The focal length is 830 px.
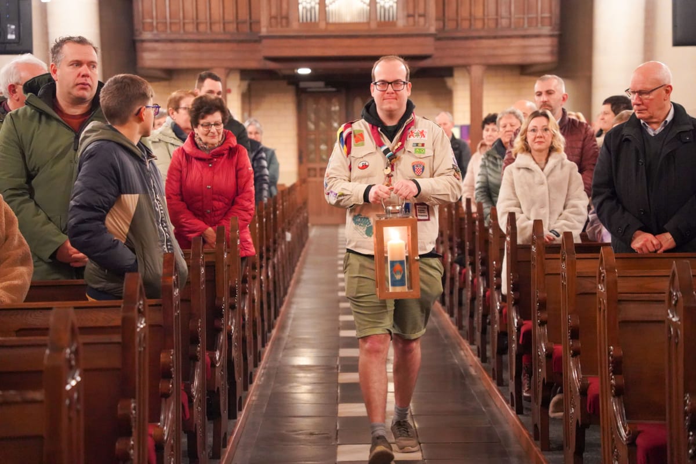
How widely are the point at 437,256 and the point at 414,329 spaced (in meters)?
0.33

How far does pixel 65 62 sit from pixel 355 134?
1.25 metres

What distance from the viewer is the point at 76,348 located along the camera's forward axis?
5.90 feet

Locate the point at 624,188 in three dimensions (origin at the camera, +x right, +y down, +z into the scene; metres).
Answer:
(1.35, -0.21, 4.06)

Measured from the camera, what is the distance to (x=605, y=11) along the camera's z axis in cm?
1231

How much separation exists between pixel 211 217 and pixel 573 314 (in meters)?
2.38

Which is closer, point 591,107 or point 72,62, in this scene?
point 72,62

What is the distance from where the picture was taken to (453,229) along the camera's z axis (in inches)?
275

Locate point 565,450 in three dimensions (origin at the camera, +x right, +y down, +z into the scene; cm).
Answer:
(91, 91, 346)

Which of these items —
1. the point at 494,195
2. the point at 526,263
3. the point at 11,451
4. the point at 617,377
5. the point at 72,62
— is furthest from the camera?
the point at 494,195

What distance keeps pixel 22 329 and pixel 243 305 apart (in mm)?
2246

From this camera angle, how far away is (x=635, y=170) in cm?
400

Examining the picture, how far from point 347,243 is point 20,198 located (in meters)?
1.42

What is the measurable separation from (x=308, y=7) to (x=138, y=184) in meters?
11.4

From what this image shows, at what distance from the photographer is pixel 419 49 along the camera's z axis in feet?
44.8

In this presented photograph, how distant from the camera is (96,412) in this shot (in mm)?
2438

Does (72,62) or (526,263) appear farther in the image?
(526,263)

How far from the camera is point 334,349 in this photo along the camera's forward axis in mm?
6160

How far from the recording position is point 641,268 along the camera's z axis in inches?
140

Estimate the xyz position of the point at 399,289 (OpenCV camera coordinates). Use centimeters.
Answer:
(21, 23, 333)

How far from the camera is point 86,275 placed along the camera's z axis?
10.3ft

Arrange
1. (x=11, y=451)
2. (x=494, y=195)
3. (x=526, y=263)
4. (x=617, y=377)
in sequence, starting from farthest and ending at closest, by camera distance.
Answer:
(x=494, y=195)
(x=526, y=263)
(x=617, y=377)
(x=11, y=451)

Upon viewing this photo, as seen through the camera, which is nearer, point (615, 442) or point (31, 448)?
point (31, 448)
